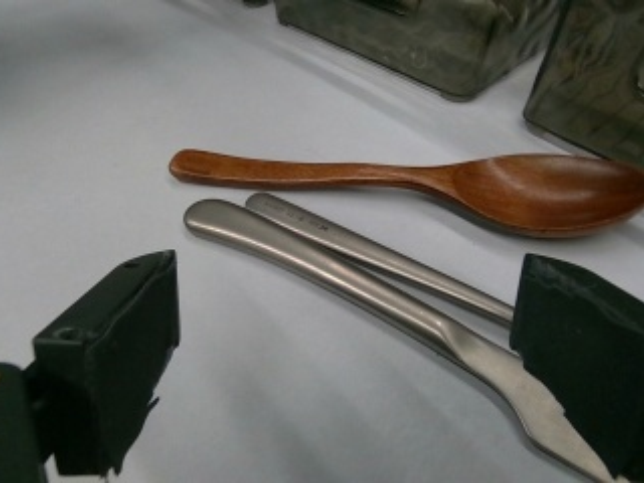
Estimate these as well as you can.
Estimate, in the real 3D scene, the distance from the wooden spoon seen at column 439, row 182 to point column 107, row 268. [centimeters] 13
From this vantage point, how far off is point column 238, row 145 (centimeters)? 20
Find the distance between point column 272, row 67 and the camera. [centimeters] 25
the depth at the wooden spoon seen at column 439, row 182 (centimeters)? 17
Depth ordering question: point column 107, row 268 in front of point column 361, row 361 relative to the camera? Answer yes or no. No
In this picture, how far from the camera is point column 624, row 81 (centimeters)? 16
